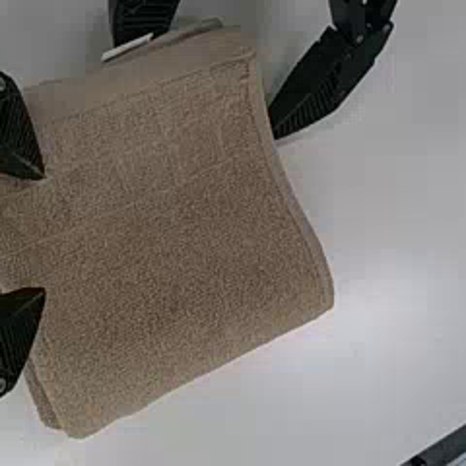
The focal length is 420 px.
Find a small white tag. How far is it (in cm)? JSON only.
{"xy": [142, 41], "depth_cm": 20.8}
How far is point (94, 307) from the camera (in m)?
0.221
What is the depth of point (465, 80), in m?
0.337
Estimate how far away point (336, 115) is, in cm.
30.5
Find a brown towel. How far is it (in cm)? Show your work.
Pixel: (160, 233)
Opposite edges: (62, 81), (213, 370)
Span in pixels = √((213 − 62)² + (370 − 81)²) = 326 px
Physical span ≈ 17.3 cm
Distance = focal length × physical span / span in pixels = 420 × 17.3 / 326 = 22.3 cm
